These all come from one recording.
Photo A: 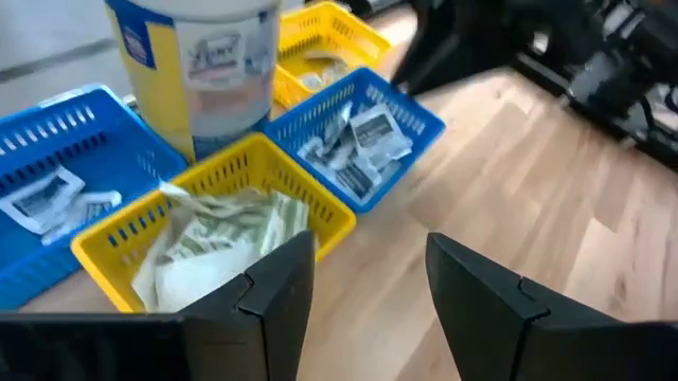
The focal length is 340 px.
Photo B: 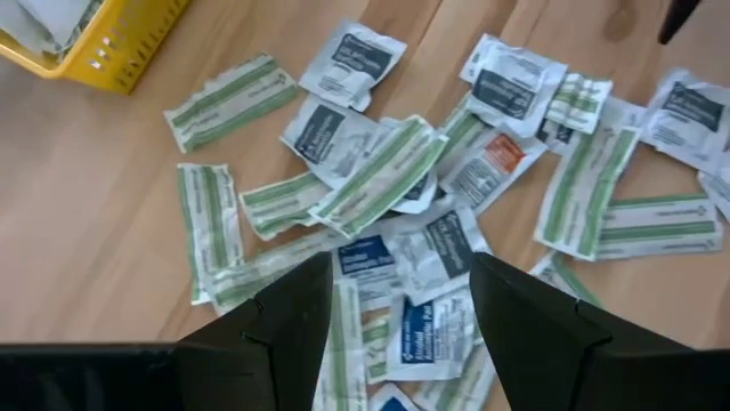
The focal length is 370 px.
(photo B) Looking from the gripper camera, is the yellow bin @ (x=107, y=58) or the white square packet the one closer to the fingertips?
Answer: the white square packet
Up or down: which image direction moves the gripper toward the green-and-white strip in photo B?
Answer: up
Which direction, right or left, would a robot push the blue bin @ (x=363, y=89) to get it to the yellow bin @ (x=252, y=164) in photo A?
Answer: left
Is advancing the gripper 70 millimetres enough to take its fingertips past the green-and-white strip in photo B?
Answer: no
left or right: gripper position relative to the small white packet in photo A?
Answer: right
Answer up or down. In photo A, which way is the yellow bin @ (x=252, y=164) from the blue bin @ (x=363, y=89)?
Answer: down
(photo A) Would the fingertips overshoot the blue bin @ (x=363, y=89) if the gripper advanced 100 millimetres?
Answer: no
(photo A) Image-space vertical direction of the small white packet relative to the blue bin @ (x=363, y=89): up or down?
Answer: down
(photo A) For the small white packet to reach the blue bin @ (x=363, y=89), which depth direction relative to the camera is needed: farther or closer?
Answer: farther
